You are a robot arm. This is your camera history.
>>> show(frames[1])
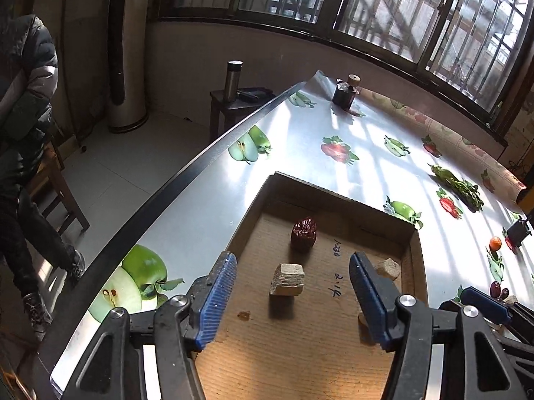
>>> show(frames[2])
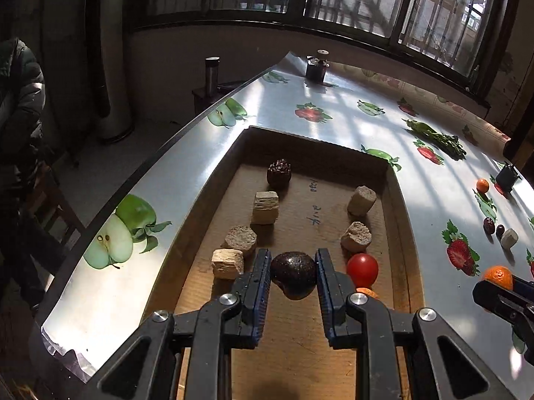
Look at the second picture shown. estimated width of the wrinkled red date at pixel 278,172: 0.028 m.
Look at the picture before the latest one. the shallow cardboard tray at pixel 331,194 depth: 0.265 m.
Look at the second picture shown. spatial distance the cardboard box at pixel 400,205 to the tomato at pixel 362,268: 0.101 m.
